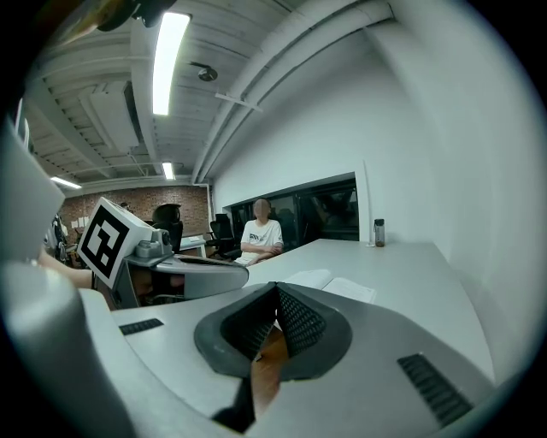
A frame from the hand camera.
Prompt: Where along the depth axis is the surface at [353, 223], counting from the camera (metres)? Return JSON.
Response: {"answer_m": 1.29}

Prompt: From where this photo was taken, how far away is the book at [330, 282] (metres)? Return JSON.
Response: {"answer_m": 0.46}

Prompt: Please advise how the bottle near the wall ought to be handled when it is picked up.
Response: Grasp the bottle gently around the middle of its body and keep it upright while lifting it.

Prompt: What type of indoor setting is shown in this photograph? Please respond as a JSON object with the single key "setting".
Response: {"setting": "office"}

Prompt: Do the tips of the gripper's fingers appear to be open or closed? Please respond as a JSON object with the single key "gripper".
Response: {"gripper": "closed"}

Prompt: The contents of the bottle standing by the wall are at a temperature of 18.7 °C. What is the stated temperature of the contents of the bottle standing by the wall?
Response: The contents of the bottle are stated to be at 18.7 °C.

